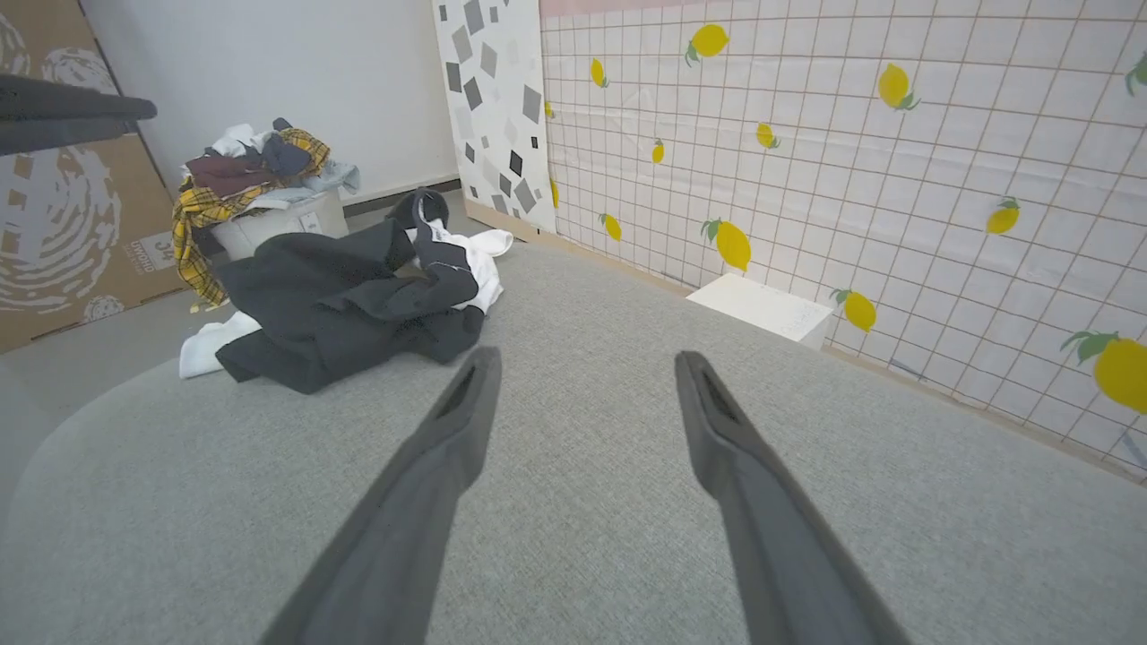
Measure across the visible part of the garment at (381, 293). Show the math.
Physical span ≈ 14.9 cm
Edge pixels: (259, 322), (472, 273)
Span in pixels = sqrt((472 - 259)^2 + (322 - 273)^2) = 219 px
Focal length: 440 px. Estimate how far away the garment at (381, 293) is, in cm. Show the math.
Depth = focal length * physical span / span in pixels = 440 * 14.9 / 219 = 29.9 cm
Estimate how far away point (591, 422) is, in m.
0.277
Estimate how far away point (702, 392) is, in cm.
9.6
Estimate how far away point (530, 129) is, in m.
1.228
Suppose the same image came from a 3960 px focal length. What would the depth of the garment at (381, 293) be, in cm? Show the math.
Depth = focal length * physical span / span in pixels = 3960 * 14.9 / 219 = 269.4 cm
